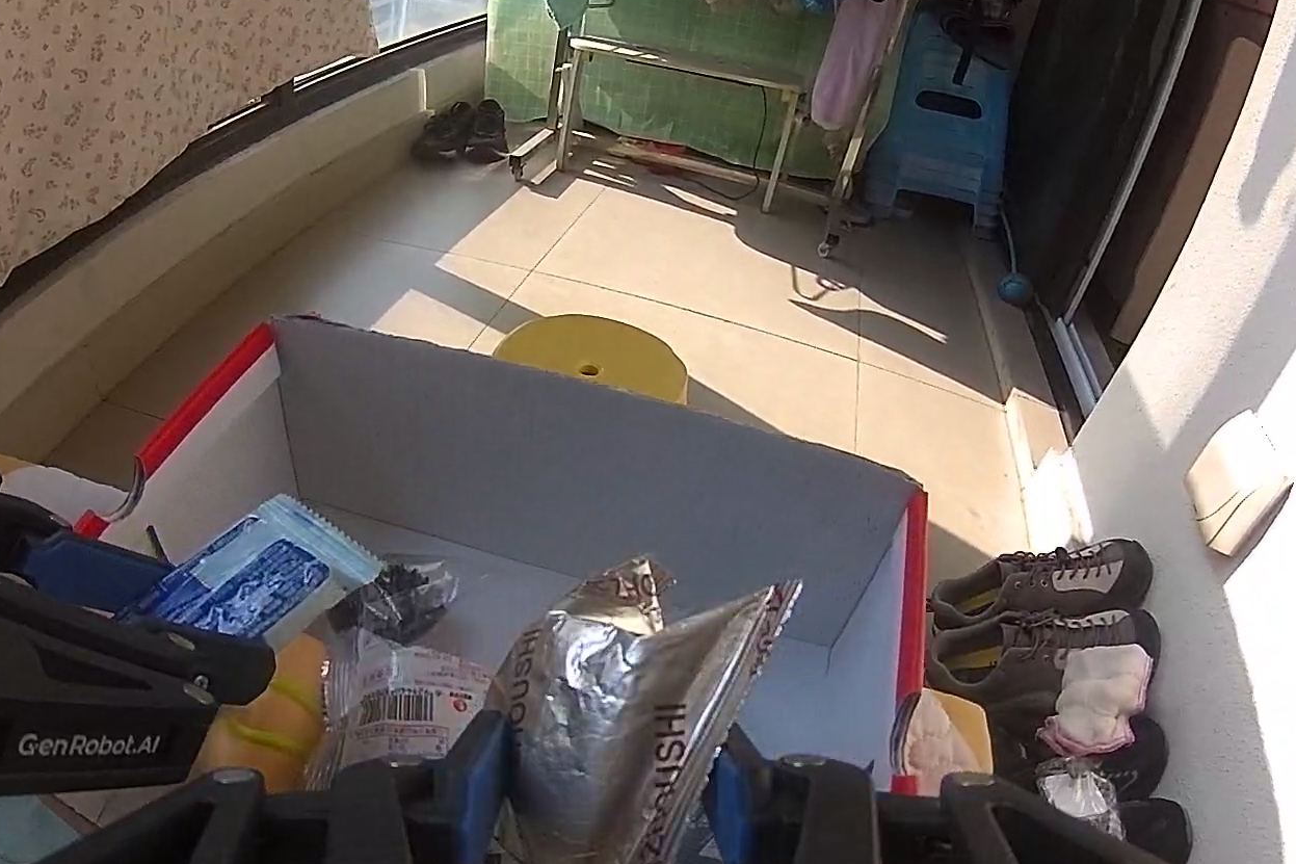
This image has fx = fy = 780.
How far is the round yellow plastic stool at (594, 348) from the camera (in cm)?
84.6
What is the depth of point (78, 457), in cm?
89.5
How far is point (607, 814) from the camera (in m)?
0.123
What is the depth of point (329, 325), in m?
0.294
